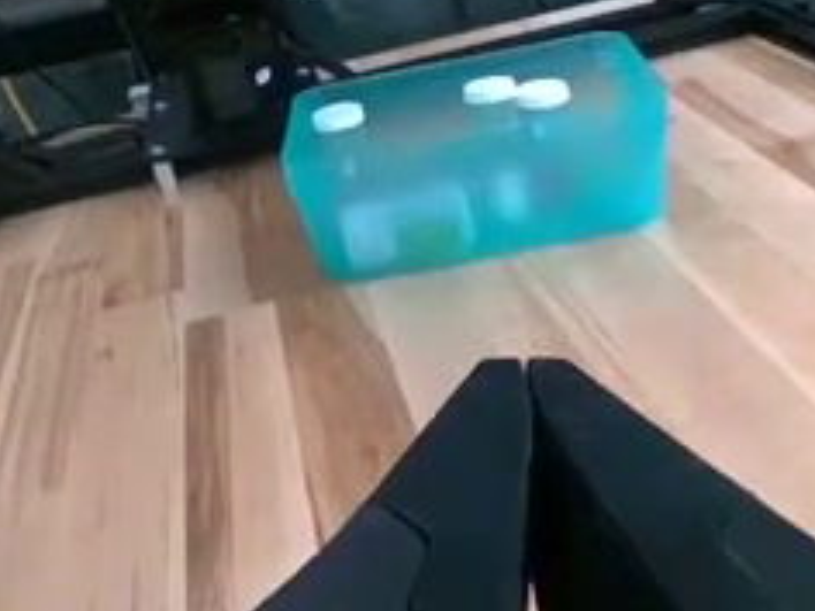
| breadth of the teal bin (cm) | 17.4 |
| est. distance the cap seen at (333, 119) to the teal bin seen at (488, 157) (cm) | 9.5 |
| depth at the teal bin (cm) | 51.0 |
